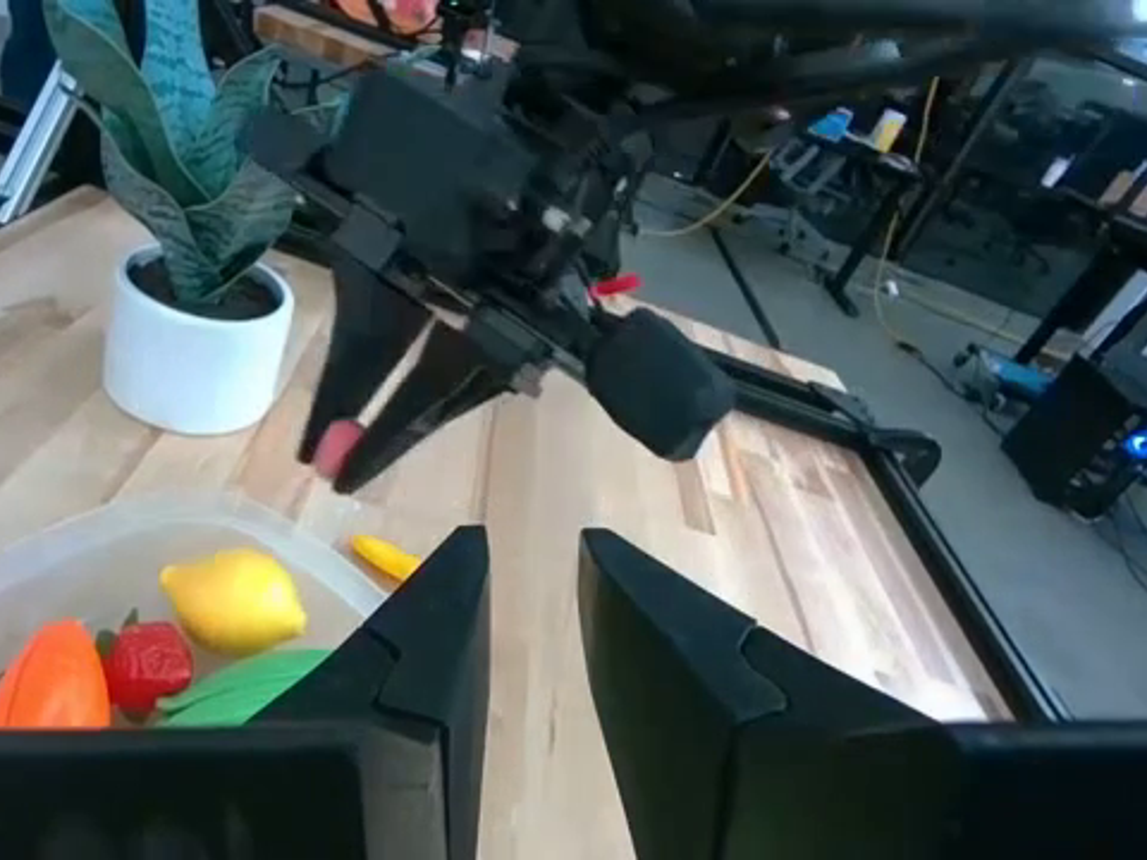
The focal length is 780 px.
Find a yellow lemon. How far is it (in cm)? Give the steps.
Position in the image: (230, 593)
Edges: (181, 621), (293, 579)
Apparent size = sqrt((293 - 181)**2 + (621 - 579)**2) = 120 px
Physical size ~ 4.5 cm
Distance = focal length * physical size / apparent size = 780 * 4.5 / 120 = 29.2 cm
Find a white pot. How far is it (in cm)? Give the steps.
Position in the image: (192, 366)
Edges: (109, 331), (281, 358)
Apparent size = sqrt((281 - 109)**2 + (358 - 331)**2) = 174 px
Physical size ~ 9.1 cm
Distance = focal length * physical size / apparent size = 780 * 9.1 / 174 = 40.8 cm
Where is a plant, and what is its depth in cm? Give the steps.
Position in the image: (209, 201)
Edges: (103, 163), (267, 102)
Apparent size = sqrt((267 - 103)**2 + (163 - 102)**2) = 175 px
Physical size ~ 8.0 cm
Distance = focal length * physical size / apparent size = 780 * 8.0 / 175 = 35.7 cm
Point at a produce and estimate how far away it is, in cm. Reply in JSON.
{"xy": [48, 693], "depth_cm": 25.0}
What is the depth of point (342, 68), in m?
1.51
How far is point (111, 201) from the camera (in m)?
0.63
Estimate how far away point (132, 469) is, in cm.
40.0
